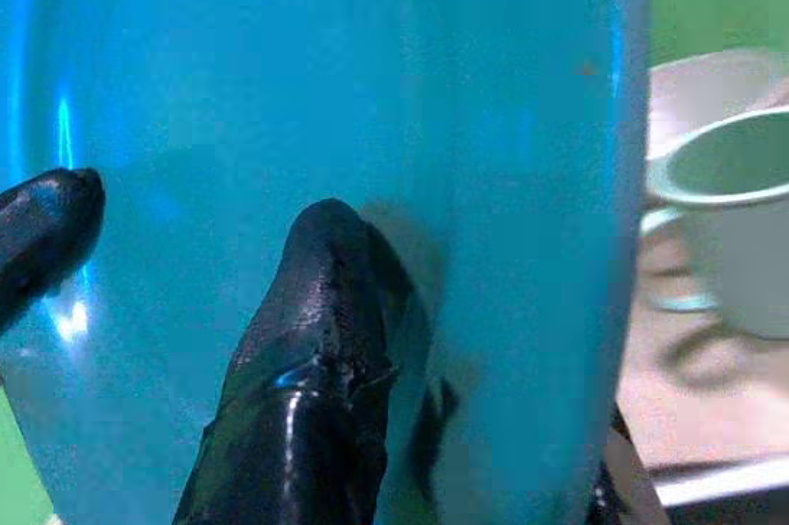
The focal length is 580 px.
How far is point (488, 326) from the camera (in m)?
0.07
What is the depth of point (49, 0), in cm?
19.5
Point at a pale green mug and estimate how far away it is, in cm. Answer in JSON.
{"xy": [759, 201], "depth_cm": 23.0}
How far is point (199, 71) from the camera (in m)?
0.14
